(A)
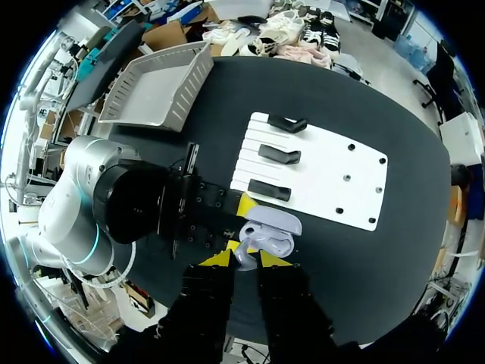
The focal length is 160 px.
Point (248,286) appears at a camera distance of twenty-eight centimetres.
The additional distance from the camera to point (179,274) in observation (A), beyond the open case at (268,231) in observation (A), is eighteen centimetres.
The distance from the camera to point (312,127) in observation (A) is twenty-six centimetres.
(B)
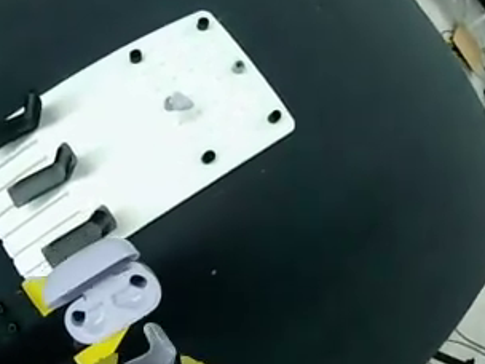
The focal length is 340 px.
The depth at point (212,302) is thirty centimetres.
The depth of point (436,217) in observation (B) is thirty-nine centimetres.
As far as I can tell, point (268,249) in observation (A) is thirteen centimetres from the camera.
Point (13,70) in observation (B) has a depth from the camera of twenty-seven centimetres.
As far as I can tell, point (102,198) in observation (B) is twenty-seven centimetres from the camera.
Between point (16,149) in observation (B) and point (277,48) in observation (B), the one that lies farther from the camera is point (277,48) in observation (B).
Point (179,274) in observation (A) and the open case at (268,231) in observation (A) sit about twenty-nine centimetres from each other.
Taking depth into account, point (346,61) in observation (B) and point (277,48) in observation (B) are nine centimetres apart.
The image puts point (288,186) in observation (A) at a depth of twenty-seven centimetres.
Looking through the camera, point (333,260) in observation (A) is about twenty-five centimetres away.
